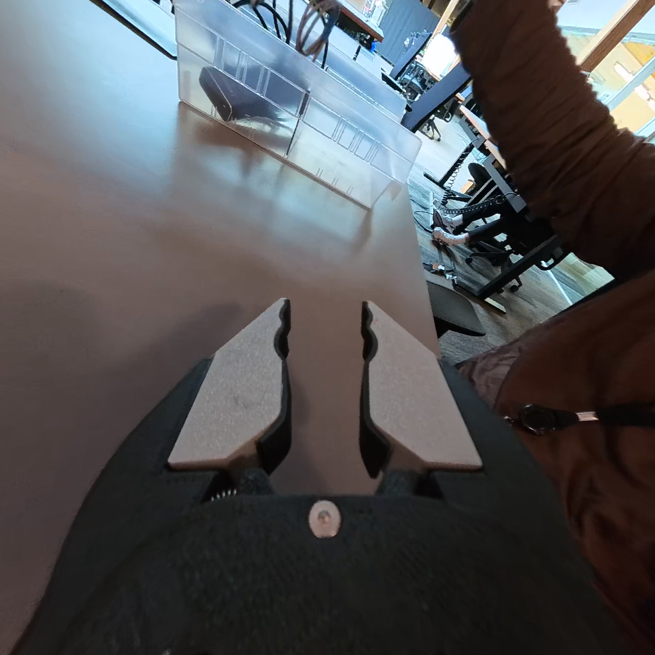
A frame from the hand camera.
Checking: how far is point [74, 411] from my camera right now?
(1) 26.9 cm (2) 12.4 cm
2
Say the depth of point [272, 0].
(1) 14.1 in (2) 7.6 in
1
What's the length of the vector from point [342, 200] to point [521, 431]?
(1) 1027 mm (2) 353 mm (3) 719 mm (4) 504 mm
2
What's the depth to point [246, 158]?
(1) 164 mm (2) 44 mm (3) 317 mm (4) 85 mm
3
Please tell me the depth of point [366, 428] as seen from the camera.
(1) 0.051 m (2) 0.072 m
2
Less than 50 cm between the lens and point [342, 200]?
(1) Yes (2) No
1
